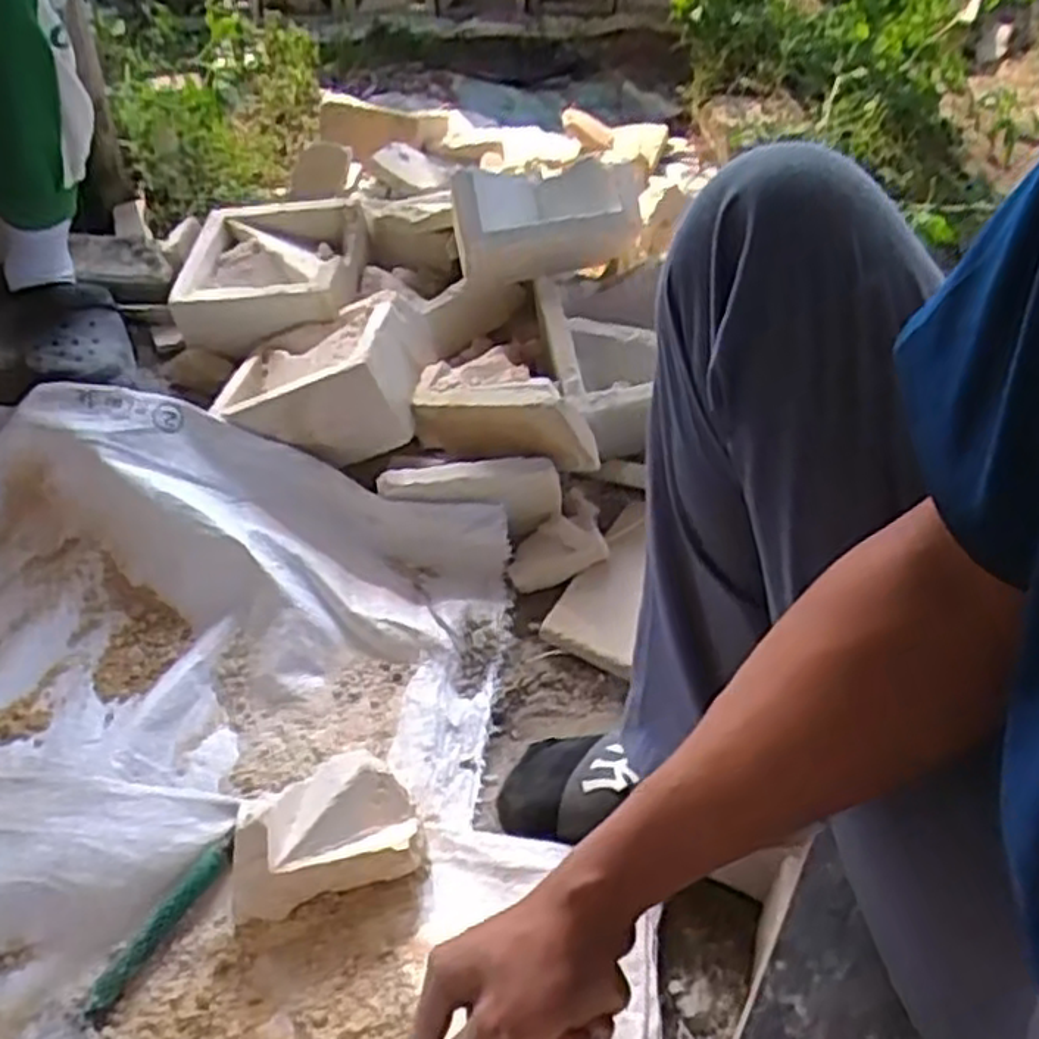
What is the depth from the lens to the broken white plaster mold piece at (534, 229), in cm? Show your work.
Edges: (454, 229), (640, 213)
Actual span across the view ≈ 21.8 cm
Span in the image = √((640 − 454)² + (229 − 213)²) = 187 px
Focal length ≈ 930 px
Depth = focal length × actual span ÷ span in the image = 930 × 21.8 ÷ 187 = 108.4 cm
